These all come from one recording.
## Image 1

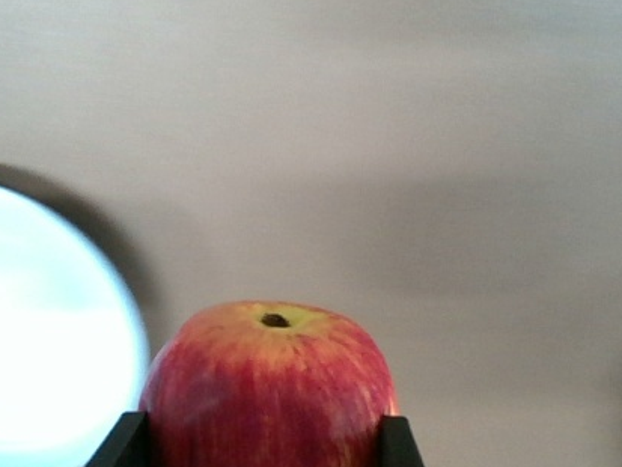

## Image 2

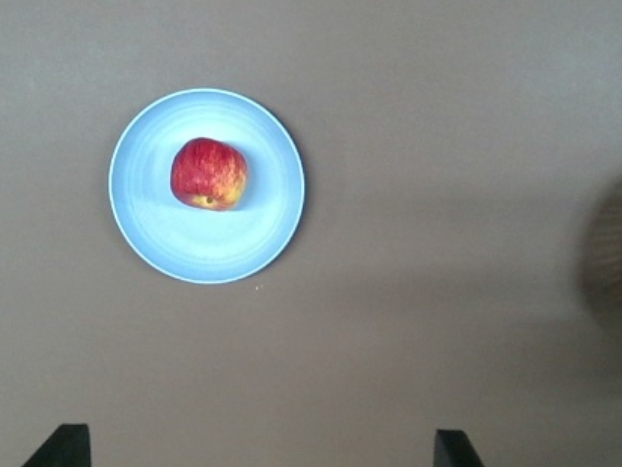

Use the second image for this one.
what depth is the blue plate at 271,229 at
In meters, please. 0.609
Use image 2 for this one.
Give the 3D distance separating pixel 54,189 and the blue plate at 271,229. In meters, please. 0.235
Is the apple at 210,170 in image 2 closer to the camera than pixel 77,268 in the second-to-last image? No.
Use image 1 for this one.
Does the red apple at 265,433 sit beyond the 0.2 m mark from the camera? No.
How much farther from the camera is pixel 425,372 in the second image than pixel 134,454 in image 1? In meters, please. 0.513
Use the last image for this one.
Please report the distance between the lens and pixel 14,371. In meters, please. 0.647
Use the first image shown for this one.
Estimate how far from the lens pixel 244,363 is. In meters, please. 0.137
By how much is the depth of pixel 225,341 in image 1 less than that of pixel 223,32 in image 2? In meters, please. 0.447
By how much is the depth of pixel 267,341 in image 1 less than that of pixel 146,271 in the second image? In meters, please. 0.486
